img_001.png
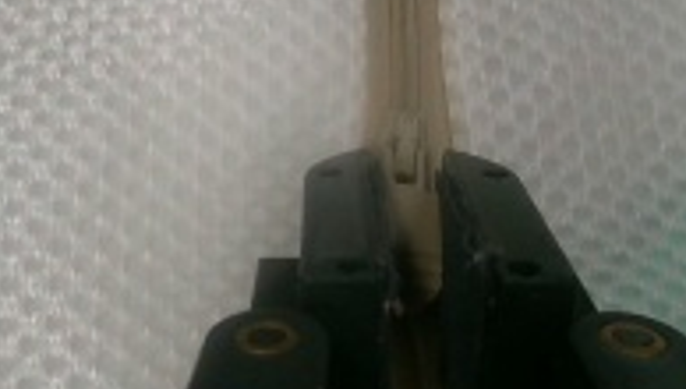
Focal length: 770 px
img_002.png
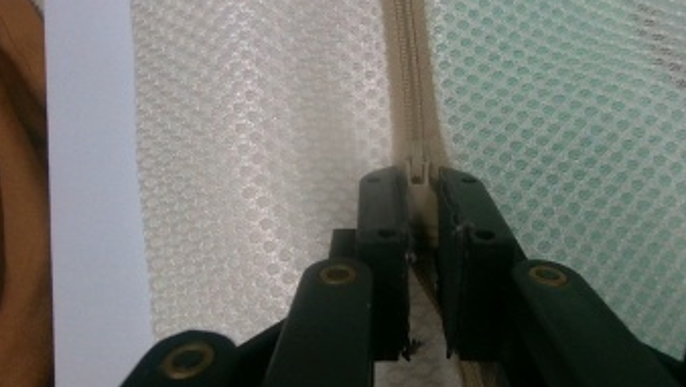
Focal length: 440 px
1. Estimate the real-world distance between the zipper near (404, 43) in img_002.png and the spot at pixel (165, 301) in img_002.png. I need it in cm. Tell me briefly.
Straight line: 9.3 centimeters.
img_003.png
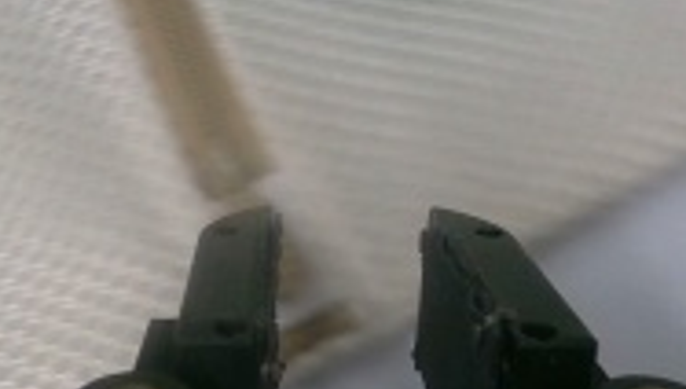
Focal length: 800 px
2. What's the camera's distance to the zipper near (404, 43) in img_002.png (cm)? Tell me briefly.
It's about 10.6 centimeters away.
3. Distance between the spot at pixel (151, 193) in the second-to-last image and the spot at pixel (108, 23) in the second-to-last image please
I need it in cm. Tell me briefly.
The distance is about 5.5 centimeters.
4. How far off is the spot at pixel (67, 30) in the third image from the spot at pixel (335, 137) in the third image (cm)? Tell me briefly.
Best guess: 6.2 centimeters.
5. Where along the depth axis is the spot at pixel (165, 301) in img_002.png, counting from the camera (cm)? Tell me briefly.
The spot at pixel (165, 301) in img_002.png sits about 12.4 centimeters away.
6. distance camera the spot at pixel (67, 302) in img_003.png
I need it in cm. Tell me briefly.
The camera is 14.2 centimeters from the spot at pixel (67, 302) in img_003.png.
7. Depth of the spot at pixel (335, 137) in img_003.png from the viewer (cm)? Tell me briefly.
That's 16.2 centimeters.
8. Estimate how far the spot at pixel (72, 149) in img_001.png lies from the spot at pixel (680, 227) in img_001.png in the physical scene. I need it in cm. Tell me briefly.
I get 9.2 centimeters.
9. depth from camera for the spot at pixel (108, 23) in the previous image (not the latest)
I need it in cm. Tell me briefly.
13.7 centimeters or so.
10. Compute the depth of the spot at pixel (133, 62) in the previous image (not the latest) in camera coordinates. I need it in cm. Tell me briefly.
Its depth is about 13.5 centimeters.
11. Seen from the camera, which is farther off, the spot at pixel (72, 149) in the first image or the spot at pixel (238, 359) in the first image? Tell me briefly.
The spot at pixel (72, 149) in the first image, by depth.
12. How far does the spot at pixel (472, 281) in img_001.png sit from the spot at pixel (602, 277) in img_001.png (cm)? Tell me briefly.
~4.7 centimeters
